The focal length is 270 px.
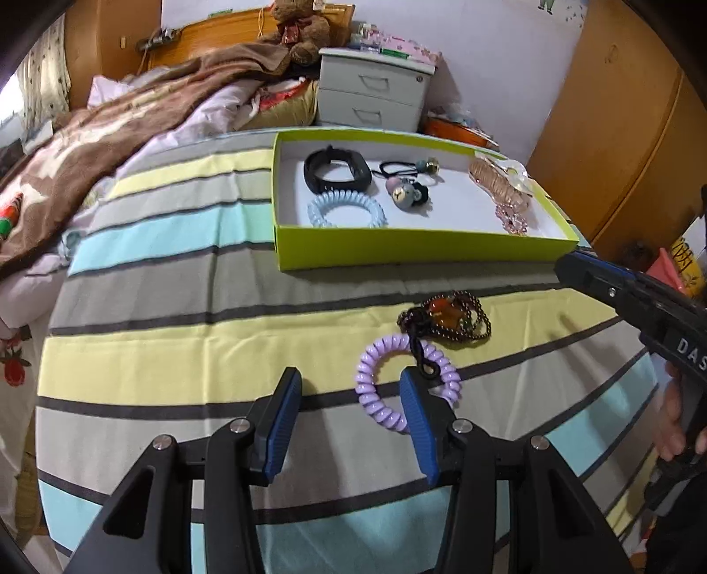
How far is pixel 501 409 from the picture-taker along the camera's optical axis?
0.13 metres

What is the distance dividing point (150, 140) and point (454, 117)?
1.20 meters

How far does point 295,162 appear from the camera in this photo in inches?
9.03

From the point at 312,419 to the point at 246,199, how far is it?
0.17 metres

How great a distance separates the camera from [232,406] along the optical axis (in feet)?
0.37

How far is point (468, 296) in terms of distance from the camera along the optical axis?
16.2cm

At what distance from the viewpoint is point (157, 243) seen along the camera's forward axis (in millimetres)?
158

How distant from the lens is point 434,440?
0.240 ft

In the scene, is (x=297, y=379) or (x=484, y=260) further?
(x=484, y=260)

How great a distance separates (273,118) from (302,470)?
88.4 cm

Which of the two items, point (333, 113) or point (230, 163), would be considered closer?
point (230, 163)

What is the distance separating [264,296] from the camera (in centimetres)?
14.7

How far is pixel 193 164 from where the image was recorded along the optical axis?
0.22 meters

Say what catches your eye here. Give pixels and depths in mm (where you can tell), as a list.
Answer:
- purple coil hair tie [366,379]
- green tray [397,254]: 164 mm

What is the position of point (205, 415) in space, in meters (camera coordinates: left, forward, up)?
(0.068, 0.107, -0.052)

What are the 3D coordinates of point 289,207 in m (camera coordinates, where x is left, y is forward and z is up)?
(0.045, 0.188, 0.071)

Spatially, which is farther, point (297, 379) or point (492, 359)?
point (492, 359)

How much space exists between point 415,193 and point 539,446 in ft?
0.61
